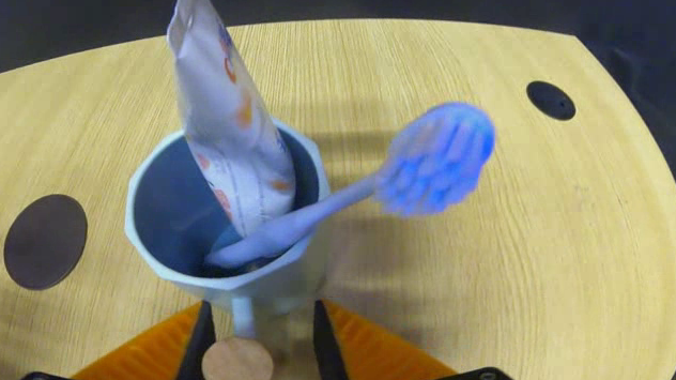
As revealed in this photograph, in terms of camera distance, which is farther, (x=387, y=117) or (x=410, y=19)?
(x=410, y=19)

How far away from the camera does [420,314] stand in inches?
7.43

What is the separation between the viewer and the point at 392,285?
0.198 meters

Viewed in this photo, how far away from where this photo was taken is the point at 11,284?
17.2 cm

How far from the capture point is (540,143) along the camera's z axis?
0.834 feet

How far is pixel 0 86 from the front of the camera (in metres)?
0.289

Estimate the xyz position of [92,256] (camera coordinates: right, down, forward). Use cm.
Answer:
(-17.0, 5.9, 19.5)

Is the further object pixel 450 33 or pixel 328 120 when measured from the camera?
pixel 450 33

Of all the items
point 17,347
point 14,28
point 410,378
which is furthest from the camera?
point 14,28

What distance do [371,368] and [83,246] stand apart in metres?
0.220

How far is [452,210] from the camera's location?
22.4cm

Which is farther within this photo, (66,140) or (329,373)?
(66,140)

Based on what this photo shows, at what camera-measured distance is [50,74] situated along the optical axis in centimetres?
29.3

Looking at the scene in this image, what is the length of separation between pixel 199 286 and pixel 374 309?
0.399ft

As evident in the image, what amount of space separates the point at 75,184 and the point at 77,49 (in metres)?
0.241

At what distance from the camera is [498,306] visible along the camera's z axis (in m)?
0.190

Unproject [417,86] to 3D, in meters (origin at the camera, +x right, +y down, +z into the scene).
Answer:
(0.073, -0.099, 0.281)

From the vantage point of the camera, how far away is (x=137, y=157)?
239 mm

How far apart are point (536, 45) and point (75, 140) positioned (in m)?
0.512

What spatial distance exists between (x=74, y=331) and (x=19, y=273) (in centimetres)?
8.1

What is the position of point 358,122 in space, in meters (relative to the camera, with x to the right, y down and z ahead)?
(0.017, -0.058, 0.259)

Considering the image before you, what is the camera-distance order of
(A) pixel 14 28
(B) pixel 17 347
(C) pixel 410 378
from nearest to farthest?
(C) pixel 410 378 < (B) pixel 17 347 < (A) pixel 14 28

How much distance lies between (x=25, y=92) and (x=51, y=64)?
59mm
